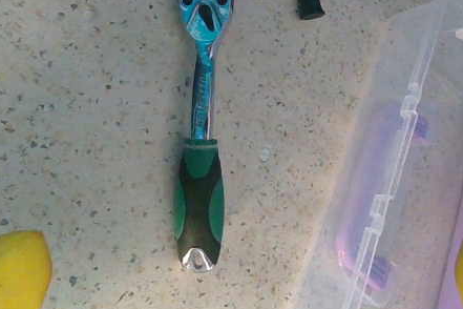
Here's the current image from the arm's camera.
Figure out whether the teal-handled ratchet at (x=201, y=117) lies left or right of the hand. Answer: Left.
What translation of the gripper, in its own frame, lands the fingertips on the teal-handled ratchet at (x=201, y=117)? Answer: Left: 1.0 inches; down: 0.9 inches; forward: 4.2 inches.
